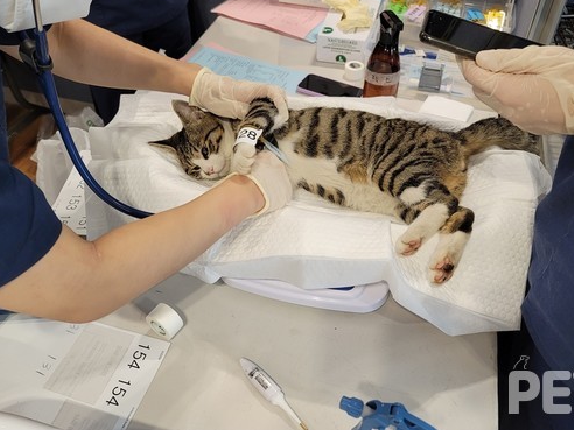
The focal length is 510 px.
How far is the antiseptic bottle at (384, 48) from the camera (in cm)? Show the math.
Edges: (391, 10), (379, 96)
True size across the line of sight ≈ 17.8 cm
Apparent size = √((391 − 379)² + (96 − 10)²) = 87 px
Distance from the camera = focal length × true size / apparent size = 510 × 17.8 / 87 = 104.3 cm
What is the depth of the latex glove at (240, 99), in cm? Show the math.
Edges: (191, 87), (288, 112)
True size across the line of sight ≈ 19.1 cm
Apparent size = √((288 − 191)² + (112 − 87)²) = 100 px
Distance from the camera = focal length × true size / apparent size = 510 × 19.1 / 100 = 97.4 cm
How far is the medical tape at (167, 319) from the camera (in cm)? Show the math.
Edges: (152, 309), (178, 333)
True size across the line of sight ≈ 4.8 cm
Apparent size = √((178 − 152)² + (333 − 309)²) = 35 px
Distance from the camera = focal length × true size / apparent size = 510 × 4.8 / 35 = 69.9 cm
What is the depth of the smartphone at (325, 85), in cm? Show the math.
Edges: (299, 82), (361, 96)
True size across the line of sight ≈ 14.4 cm
Apparent size = √((361 − 299)² + (96 − 82)²) = 64 px
Distance from the camera = focal length × true size / apparent size = 510 × 14.4 / 64 = 114.8 cm
